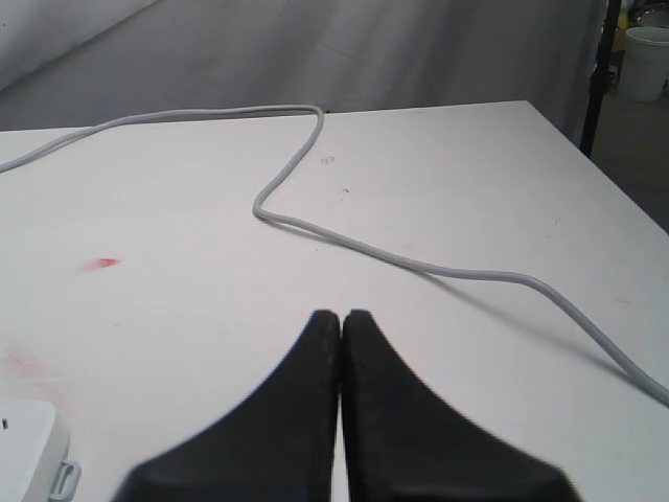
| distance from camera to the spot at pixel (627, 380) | 0.321 meters |
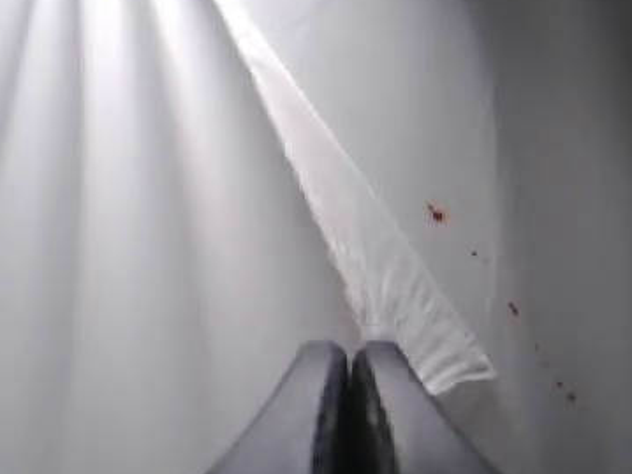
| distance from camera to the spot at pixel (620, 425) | 0.967 meters |
